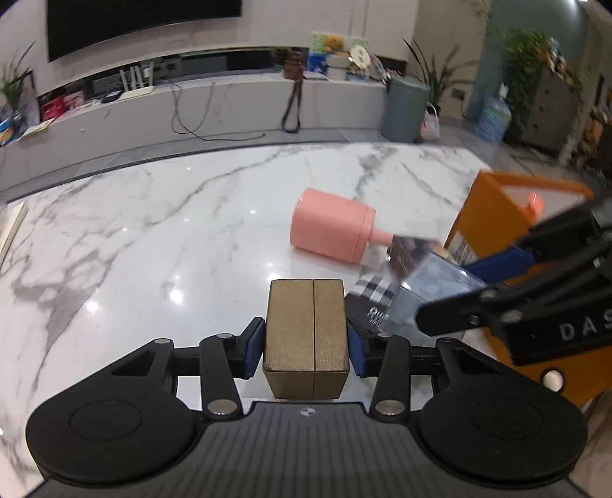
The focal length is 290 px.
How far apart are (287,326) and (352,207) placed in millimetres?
150

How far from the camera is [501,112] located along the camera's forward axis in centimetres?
180.9

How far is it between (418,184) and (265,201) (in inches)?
9.46

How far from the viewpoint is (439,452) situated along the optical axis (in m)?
0.043

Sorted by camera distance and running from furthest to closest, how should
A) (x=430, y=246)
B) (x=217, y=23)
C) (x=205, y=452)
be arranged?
(x=217, y=23) > (x=430, y=246) > (x=205, y=452)

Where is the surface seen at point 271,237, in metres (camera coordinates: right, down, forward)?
(-0.037, -0.020, 0.299)

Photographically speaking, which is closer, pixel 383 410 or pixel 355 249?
pixel 383 410

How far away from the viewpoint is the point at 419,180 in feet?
1.394

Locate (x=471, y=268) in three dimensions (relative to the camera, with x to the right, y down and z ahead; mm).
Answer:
(103, 7, 159)

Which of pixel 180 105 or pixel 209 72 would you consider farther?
pixel 209 72

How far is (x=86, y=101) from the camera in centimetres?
115.9

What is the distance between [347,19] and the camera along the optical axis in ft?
4.350

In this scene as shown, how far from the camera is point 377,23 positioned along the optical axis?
1.374m

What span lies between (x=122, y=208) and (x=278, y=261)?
232 mm

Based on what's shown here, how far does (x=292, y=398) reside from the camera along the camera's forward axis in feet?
0.491

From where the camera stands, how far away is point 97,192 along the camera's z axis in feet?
1.124

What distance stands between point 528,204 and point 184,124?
61.75 inches
